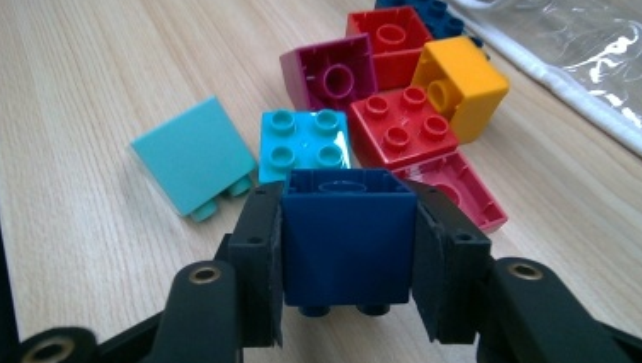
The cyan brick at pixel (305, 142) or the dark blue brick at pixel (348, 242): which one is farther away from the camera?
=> The cyan brick.
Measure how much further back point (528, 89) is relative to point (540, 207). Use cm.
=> 4 cm.
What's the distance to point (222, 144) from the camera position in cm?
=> 13 cm.
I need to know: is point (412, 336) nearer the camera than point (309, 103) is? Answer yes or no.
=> Yes.
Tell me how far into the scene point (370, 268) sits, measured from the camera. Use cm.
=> 9 cm.
